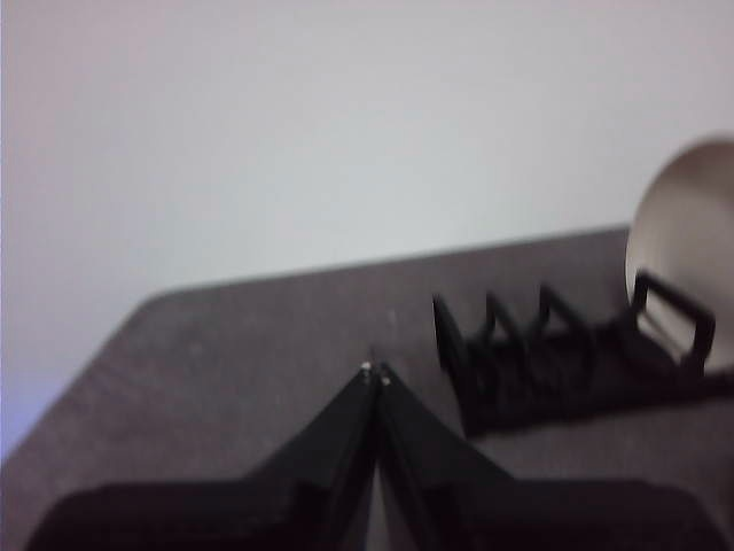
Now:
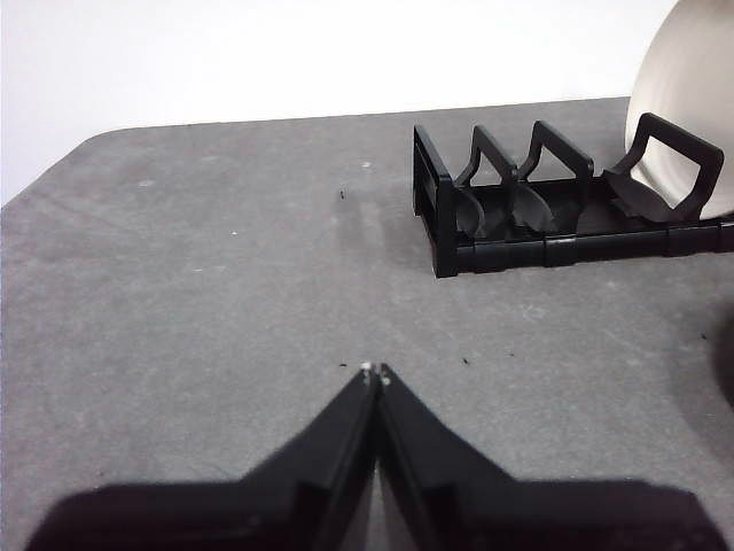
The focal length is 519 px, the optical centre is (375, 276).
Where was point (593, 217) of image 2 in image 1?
[606, 370]
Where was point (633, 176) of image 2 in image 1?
[640, 324]
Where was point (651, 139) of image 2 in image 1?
[650, 291]
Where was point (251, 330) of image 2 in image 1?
hidden
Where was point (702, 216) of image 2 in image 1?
[705, 370]
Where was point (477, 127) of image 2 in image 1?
[489, 295]
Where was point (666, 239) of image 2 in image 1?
[676, 392]
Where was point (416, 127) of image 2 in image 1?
[435, 297]
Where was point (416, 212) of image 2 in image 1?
[442, 369]
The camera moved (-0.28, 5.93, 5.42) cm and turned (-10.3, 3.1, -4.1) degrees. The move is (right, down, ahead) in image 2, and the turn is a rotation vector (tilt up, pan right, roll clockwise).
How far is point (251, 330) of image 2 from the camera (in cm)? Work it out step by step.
Match in image 1: hidden, so can't triangulate
Estimated depth ≈ 34.3 cm
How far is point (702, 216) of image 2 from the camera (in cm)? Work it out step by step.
Match in image 1: (705, 370)
Lens distortion: small
Corrected for the turn = (705, 370) rotated by (10.3, -3.1, 4.1) degrees = (657, 295)
Disparity in y = 295 - 216 = 79 px
Pixels from centre = 295 - 276 = 19 px
Depth = (focal length · move down - pixels from centre · move ahead) / disparity = (519 · 5.93 - 19 · 5.42) / 79 = (3077.67 - 102.98) / 79 = 2974.69 / 79 = 37.7 cm
